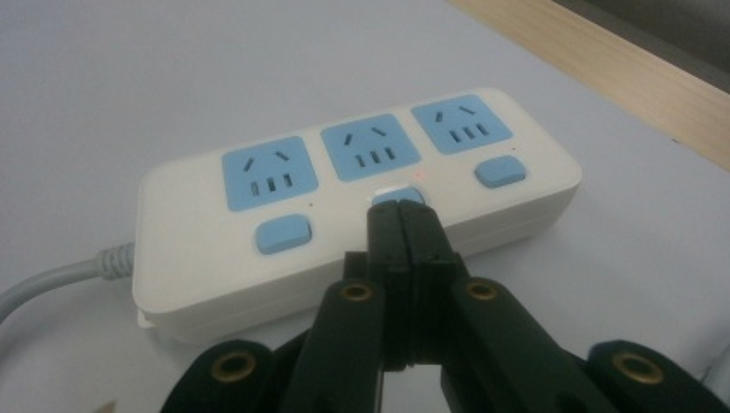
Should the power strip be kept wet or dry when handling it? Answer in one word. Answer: Dry
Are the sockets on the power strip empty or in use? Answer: All of the sockets are empty, with nothing plugged in.
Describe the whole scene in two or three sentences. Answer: A white power strip with three blue socket panels and three blue switches lies on a pale surface, with a cord leaving its left end. A dark gripper reaches in from the bottom of the view, its tips at the middle switch. A strip of light wood runs across the top right corner.
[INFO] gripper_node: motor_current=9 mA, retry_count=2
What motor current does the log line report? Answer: 9 mA
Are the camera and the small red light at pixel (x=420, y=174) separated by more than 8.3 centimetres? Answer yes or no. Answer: yes
